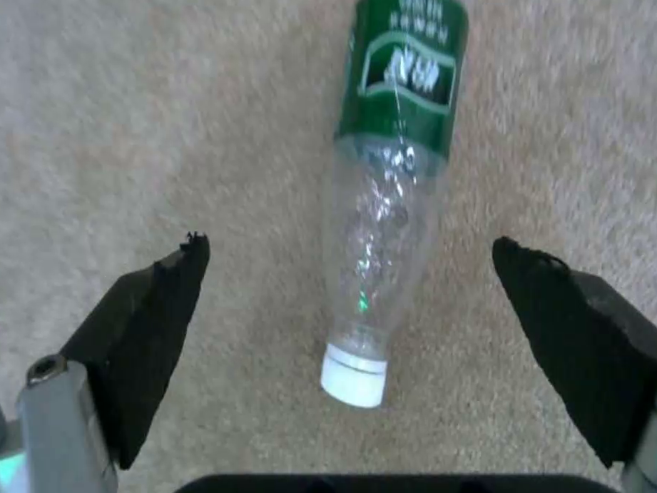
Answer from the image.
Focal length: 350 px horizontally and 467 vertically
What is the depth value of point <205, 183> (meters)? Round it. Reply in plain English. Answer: The estimated depth of point <205, 183> from the camera is 0.20 meters.
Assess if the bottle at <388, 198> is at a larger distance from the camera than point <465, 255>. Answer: no
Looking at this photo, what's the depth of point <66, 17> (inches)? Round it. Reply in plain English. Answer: The range from the camera to point <66, 17> is 8 inches.
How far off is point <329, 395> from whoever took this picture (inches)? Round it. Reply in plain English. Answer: From the lens, point <329, 395> is about 8 inches away.
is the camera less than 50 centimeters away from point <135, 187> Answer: yes
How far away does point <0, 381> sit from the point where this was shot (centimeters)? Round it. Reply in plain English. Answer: From where the picture was taken, point <0, 381> is about 19 centimeters away.
